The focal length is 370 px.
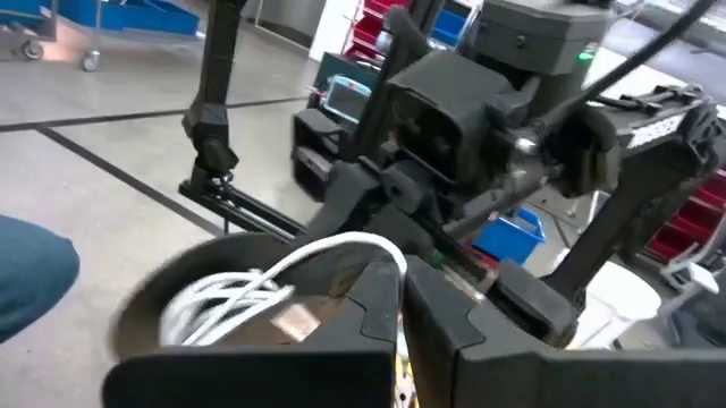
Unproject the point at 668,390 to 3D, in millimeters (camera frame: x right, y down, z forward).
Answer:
(30, 18, 36)

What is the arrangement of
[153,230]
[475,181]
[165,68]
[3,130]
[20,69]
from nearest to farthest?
1. [475,181]
2. [153,230]
3. [3,130]
4. [20,69]
5. [165,68]

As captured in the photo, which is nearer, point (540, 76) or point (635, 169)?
point (540, 76)

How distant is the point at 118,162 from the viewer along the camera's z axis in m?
1.93

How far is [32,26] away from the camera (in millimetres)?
2536

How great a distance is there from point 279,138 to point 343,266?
9.930 ft

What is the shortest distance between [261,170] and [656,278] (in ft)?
11.94

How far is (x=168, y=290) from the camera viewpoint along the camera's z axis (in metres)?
0.11

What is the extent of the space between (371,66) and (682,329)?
2.05 metres

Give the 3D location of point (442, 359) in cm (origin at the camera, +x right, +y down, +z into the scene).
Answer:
(1.4, 2.8, 6.6)

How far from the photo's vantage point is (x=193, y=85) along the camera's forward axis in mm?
3338

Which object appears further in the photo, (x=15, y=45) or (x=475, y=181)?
(x=15, y=45)

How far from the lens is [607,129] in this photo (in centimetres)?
22.8

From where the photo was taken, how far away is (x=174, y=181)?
6.477 feet

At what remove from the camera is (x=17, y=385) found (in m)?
0.95

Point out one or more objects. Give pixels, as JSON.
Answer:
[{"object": "cord", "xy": [380, 245]}, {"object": "spool", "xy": [227, 306]}]

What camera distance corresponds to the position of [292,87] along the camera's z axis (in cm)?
455.2

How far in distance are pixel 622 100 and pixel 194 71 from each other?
4097mm
